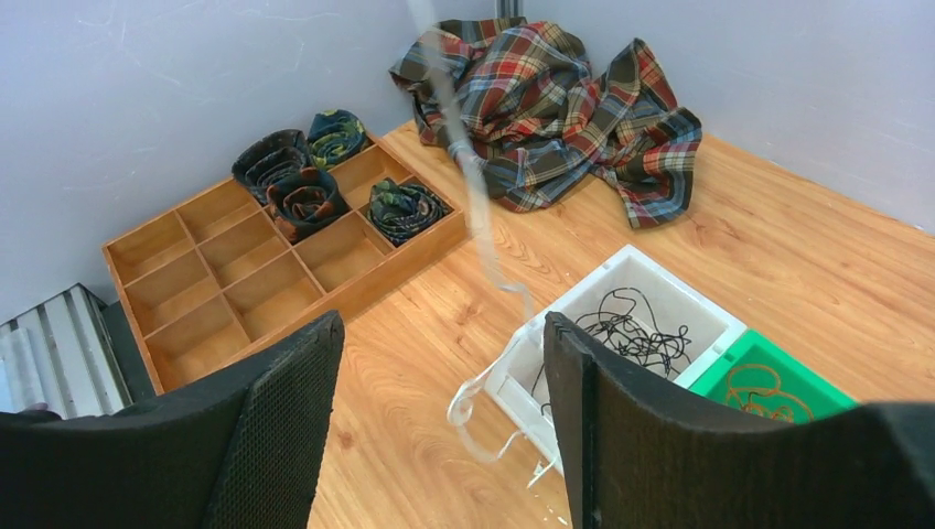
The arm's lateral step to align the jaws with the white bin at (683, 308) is 0.193 meters to the right.
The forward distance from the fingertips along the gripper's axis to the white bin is 0.150 meters.
